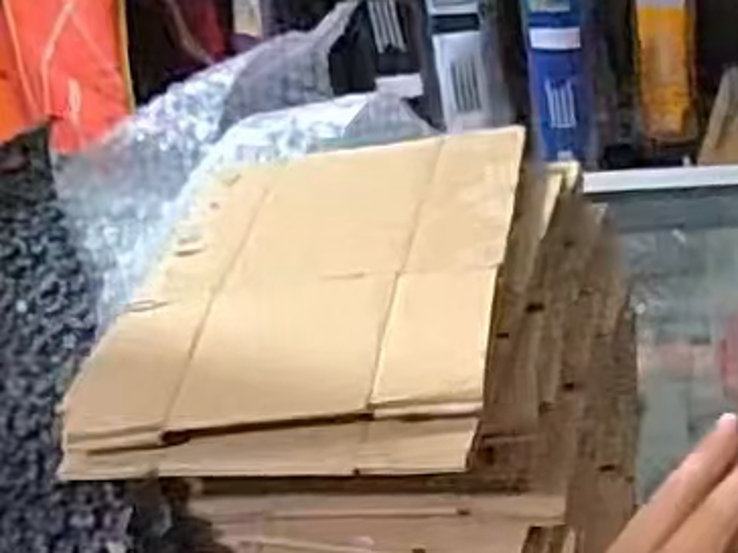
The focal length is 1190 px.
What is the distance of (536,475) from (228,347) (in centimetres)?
13.0

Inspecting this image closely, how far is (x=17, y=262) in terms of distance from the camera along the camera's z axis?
630 millimetres

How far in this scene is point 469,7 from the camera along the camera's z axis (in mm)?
1954

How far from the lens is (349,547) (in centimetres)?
47.9

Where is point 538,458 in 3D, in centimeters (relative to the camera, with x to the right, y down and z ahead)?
(6.7, 7.1, 45.9)

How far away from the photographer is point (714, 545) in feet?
1.243

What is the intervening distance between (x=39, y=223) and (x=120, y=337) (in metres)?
0.160

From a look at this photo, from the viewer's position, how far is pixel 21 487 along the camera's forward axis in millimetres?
538

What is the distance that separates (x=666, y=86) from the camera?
1.945 metres

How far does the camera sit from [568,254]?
21.93 inches

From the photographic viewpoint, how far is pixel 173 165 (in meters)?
0.667

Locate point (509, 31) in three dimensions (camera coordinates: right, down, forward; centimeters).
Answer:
(23.6, -39.4, 196.5)

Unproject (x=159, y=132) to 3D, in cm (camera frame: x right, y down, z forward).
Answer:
(-10.6, -7.4, 67.5)

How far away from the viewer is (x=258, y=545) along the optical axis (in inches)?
19.38

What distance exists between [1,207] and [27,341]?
10.2 cm
